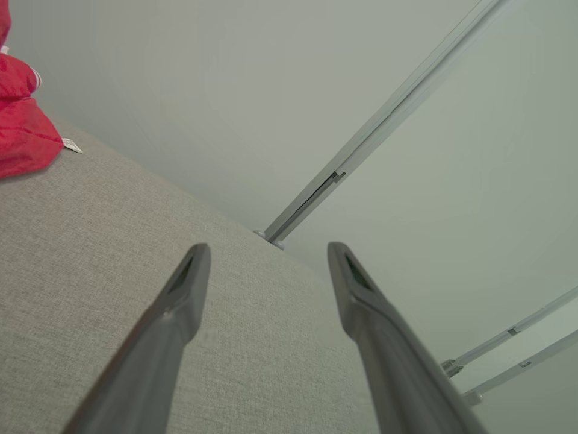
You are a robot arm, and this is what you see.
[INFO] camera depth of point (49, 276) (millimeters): 194
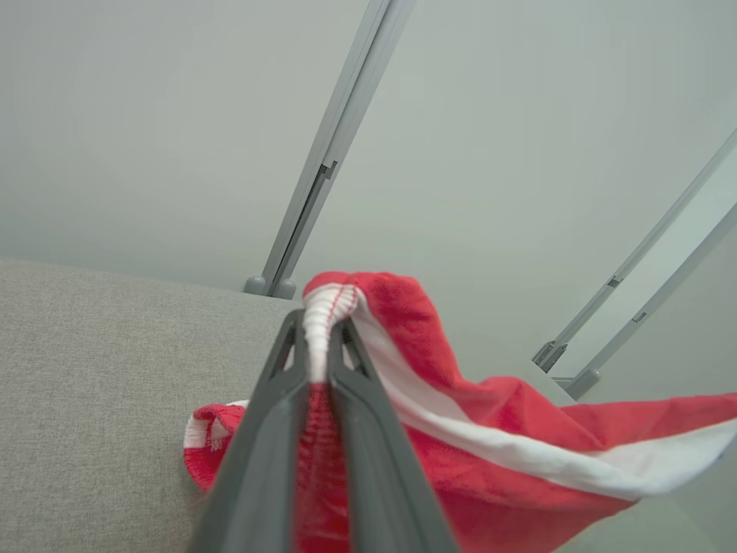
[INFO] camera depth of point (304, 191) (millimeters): 689
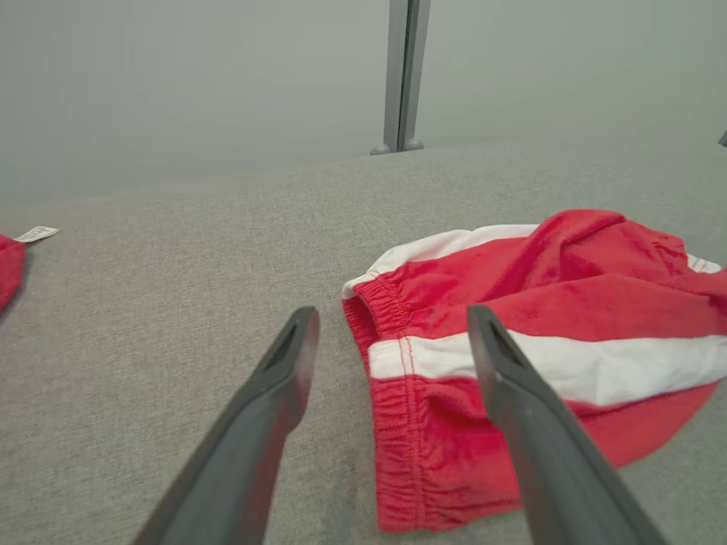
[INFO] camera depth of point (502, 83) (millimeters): 691
